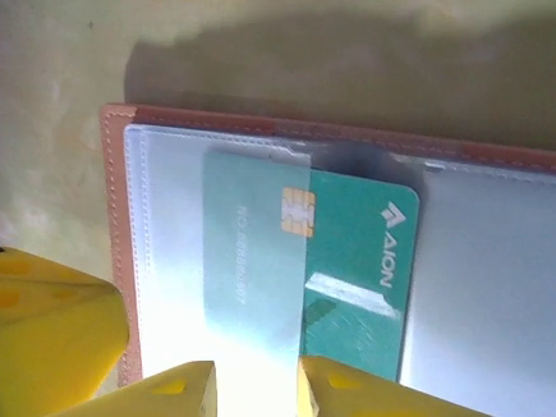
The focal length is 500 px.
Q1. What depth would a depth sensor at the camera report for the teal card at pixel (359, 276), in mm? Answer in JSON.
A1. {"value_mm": 114}

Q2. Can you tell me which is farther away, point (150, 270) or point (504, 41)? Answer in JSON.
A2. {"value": "point (150, 270)"}

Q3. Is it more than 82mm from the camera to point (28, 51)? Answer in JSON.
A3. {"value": true}

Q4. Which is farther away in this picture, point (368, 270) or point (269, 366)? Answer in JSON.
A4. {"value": "point (269, 366)"}

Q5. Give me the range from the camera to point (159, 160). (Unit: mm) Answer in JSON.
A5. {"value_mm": 136}

